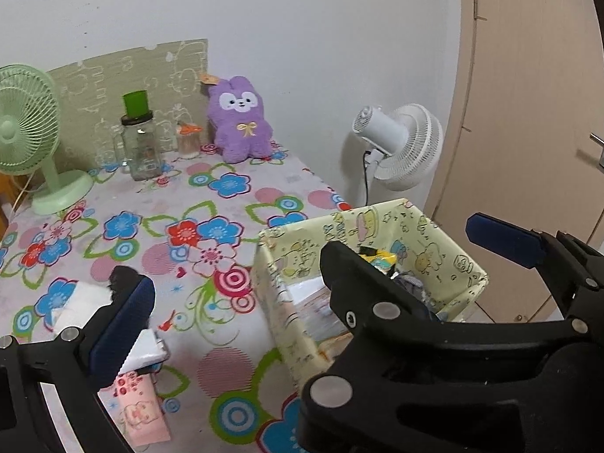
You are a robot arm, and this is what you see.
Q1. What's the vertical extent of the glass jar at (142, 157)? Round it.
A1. I'd say 0.13 m.

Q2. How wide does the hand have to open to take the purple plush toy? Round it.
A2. Close to 0.12 m.

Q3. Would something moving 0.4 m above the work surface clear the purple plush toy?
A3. Yep

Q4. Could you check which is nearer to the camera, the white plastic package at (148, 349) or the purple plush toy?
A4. The white plastic package is closest.

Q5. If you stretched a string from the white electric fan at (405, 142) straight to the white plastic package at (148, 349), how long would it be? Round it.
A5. Looks like 0.78 m.

